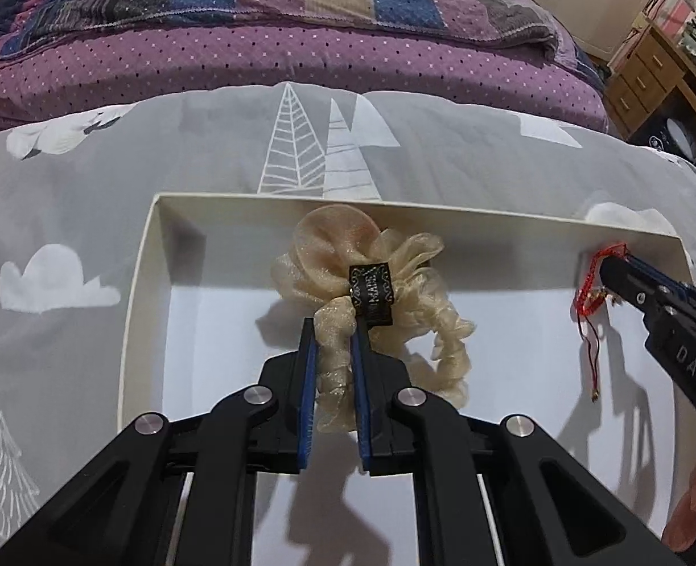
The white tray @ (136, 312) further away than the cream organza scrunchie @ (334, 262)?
No.

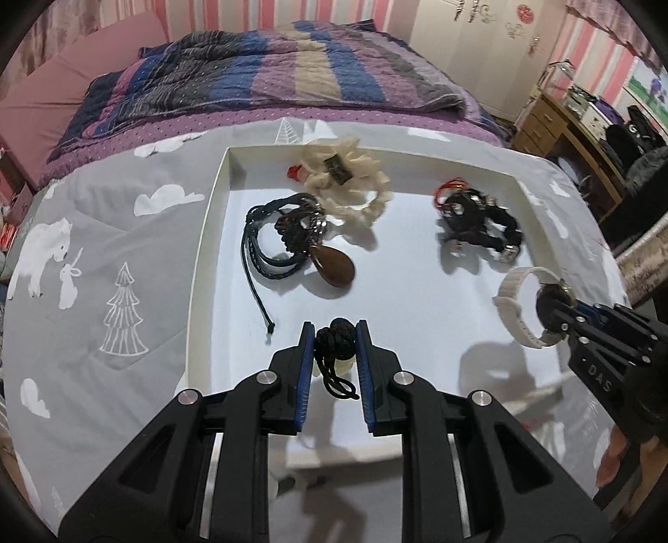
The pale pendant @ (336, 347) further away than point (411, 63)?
No.

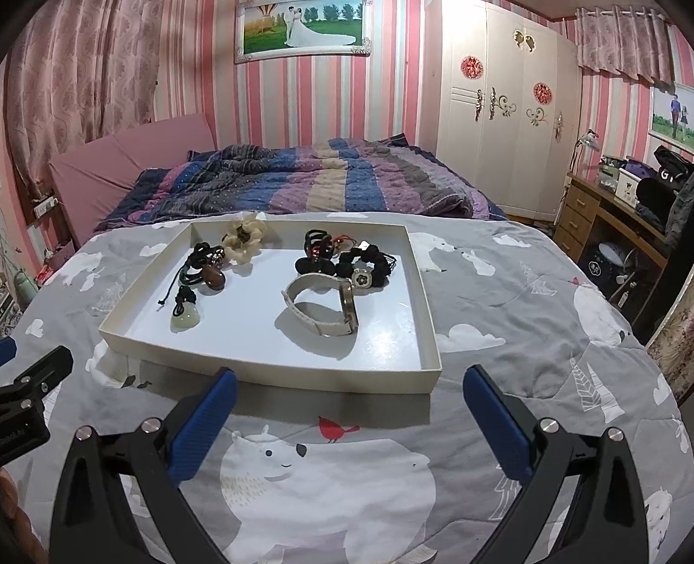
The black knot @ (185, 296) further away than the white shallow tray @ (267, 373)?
Yes.

